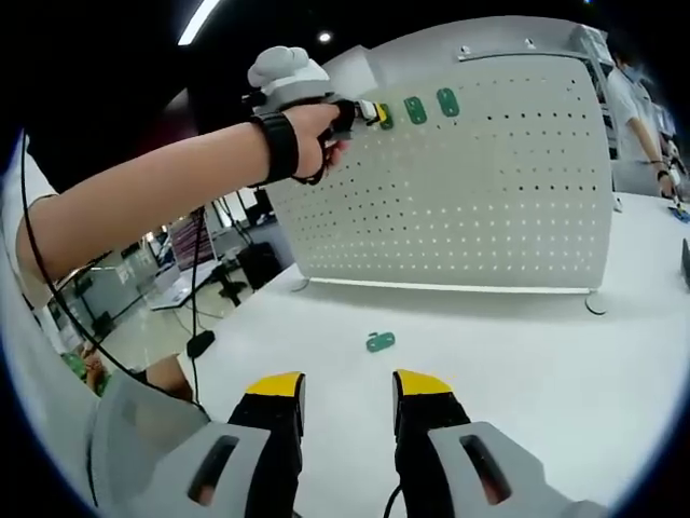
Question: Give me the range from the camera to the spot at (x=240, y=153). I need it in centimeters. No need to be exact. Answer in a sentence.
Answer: Looking through the camera, the spot at (x=240, y=153) is about 13 cm away.

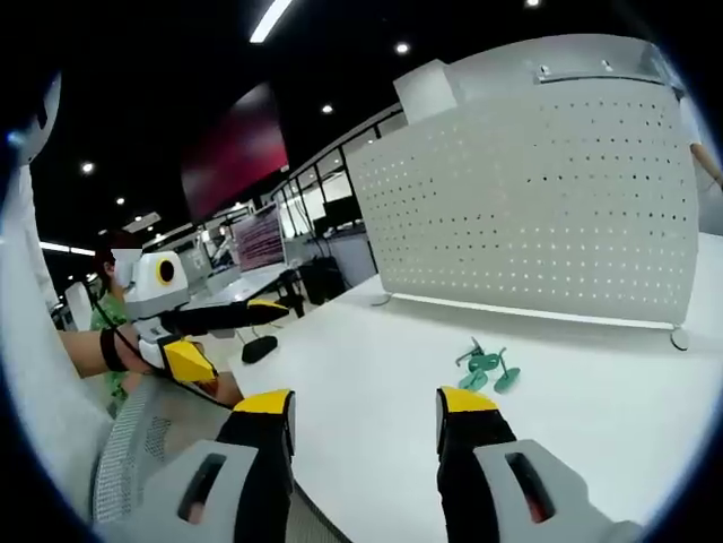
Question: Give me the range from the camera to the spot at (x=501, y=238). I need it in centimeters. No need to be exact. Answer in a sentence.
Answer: Looking through the camera, the spot at (x=501, y=238) is about 35 cm away.

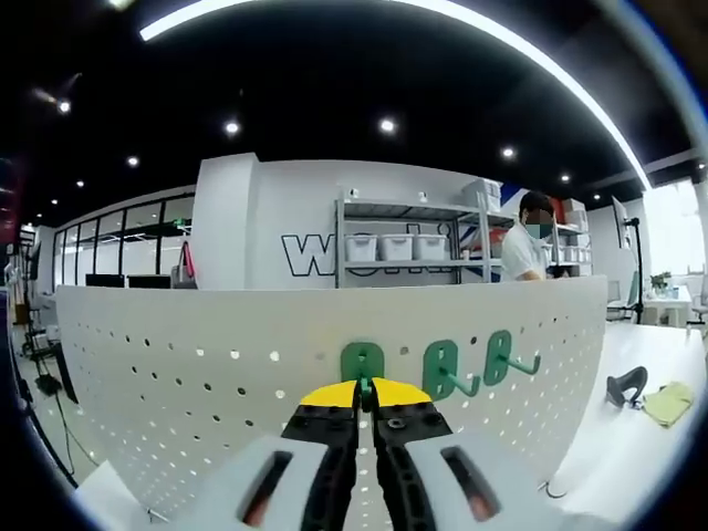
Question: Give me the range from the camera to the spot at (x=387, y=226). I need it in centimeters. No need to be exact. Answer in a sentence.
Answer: Looking through the camera, the spot at (x=387, y=226) is about 269 cm away.

